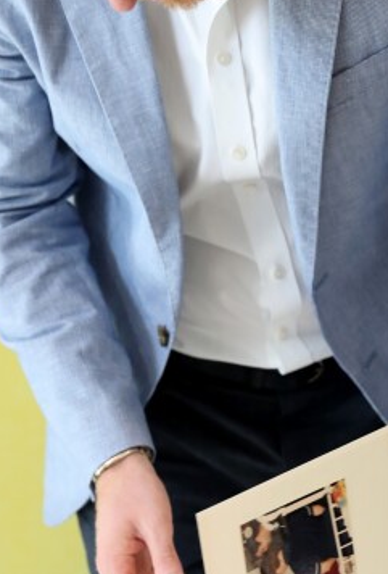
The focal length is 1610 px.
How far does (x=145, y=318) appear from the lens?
64.6 inches

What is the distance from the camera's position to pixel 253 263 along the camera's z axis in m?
1.62

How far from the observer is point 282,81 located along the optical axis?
145 centimetres

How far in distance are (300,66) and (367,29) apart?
0.07 meters

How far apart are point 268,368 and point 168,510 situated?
0.92 ft

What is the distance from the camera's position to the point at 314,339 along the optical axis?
64.6 inches

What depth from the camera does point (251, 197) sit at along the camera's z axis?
5.10ft

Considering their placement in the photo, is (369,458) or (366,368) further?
(366,368)

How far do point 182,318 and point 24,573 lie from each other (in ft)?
4.72

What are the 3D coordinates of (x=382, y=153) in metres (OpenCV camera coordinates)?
(0.18, -0.13, 1.53)

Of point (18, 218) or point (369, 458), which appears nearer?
point (369, 458)

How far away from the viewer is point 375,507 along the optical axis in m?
1.17

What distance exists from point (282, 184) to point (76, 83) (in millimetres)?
220

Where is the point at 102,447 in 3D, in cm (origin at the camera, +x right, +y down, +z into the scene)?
(-8, 15, 149)

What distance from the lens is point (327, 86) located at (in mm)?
1444

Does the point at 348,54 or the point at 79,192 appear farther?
the point at 79,192

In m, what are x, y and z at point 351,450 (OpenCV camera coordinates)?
(0.11, 0.12, 1.14)

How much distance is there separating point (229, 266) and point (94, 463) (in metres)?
0.26

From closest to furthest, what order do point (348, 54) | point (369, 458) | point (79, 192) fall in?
1. point (369, 458)
2. point (348, 54)
3. point (79, 192)

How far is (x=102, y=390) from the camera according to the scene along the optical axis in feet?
5.00

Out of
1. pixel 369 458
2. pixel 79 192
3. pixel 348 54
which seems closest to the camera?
pixel 369 458

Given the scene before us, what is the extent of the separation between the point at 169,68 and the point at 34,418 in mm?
1472

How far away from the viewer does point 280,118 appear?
146 centimetres
